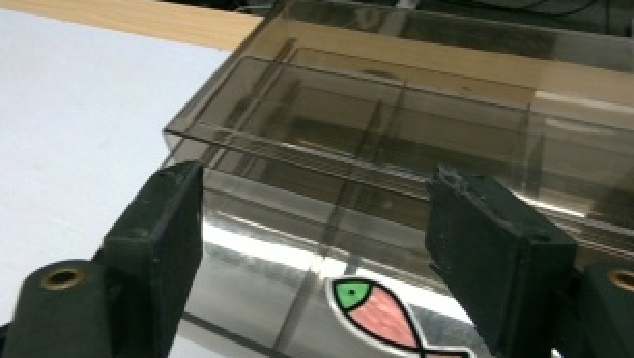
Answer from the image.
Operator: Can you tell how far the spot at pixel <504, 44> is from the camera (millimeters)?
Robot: 235 millimeters
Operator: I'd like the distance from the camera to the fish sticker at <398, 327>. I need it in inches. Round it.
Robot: 6 inches
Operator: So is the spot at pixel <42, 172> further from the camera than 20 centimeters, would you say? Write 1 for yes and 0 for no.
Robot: 1
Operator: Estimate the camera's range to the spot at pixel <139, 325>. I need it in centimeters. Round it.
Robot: 7 centimeters
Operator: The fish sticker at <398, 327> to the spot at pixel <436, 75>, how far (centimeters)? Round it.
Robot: 15 centimeters
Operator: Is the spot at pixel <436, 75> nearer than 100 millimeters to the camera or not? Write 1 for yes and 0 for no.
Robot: 0
